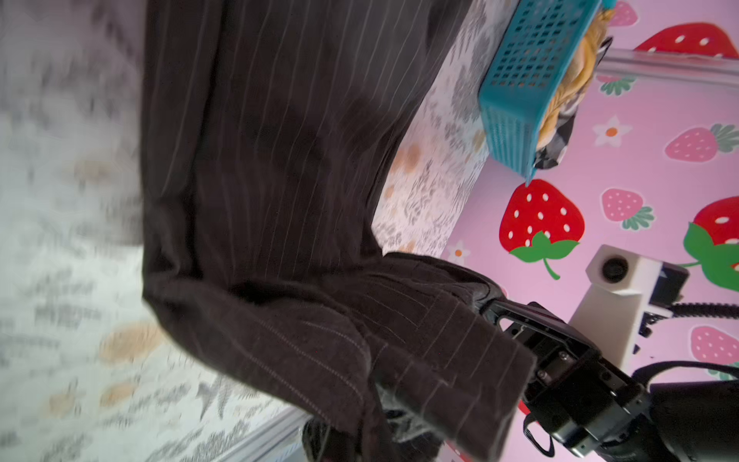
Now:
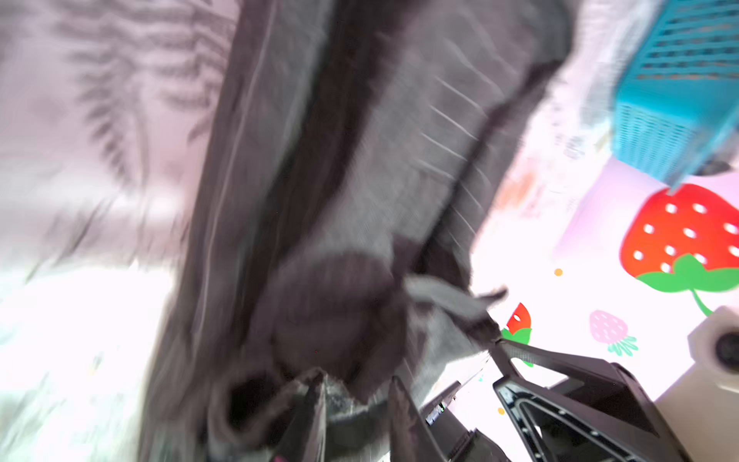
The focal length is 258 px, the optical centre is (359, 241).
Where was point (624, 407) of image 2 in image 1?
moved
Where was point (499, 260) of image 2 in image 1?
[400, 225]
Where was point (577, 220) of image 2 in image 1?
[470, 208]
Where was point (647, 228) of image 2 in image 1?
[515, 213]
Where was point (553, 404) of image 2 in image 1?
moved
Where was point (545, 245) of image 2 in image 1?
[445, 225]
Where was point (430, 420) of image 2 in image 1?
hidden
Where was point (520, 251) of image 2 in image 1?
[420, 223]
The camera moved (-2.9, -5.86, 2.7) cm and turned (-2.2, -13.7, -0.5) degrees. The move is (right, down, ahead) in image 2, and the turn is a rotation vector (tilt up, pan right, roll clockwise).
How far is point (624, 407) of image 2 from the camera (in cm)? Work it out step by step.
Same point in image 1: it moved, so can't triangulate
Depth by eye ~ 15.7 cm
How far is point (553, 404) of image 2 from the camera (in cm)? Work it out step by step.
Same point in image 1: it moved, so can't triangulate
Depth by eye ~ 14.7 cm
